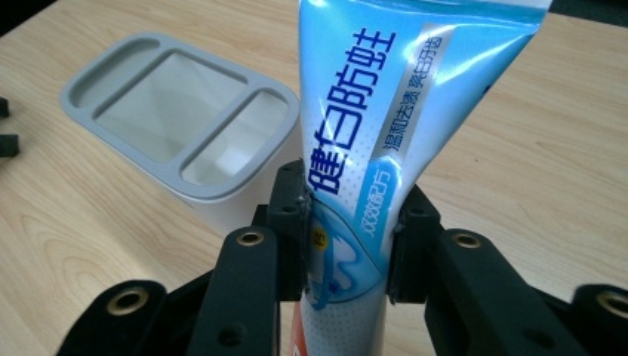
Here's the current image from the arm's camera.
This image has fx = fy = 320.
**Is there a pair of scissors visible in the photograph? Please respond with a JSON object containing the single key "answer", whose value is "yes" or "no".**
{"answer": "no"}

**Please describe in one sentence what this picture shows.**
A black gripper holds a blue and white toothpaste tube with Chinese lettering above a light wood-grain table, on which a white container with a grey divided rim stands.

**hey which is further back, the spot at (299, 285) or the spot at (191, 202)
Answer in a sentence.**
The more distant is the spot at (191, 202).

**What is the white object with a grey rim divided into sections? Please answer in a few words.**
An open divided container

